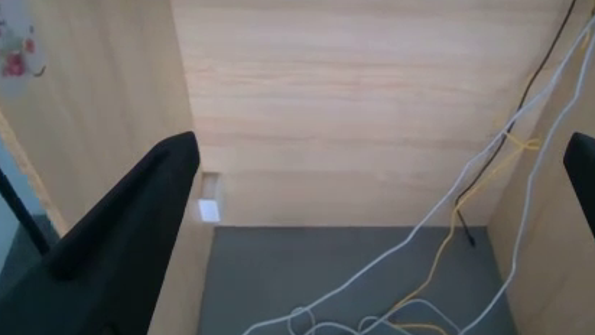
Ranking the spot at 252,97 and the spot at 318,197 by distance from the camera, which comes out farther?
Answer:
The spot at 318,197
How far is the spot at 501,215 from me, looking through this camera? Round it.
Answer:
Approx. 117 cm
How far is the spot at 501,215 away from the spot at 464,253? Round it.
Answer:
Approx. 14 cm
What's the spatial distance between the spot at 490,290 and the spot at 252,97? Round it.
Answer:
Approx. 73 cm
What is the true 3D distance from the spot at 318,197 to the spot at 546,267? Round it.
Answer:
Approx. 53 cm
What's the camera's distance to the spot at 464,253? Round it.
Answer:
Approx. 121 cm
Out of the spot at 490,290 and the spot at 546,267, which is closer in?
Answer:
The spot at 546,267
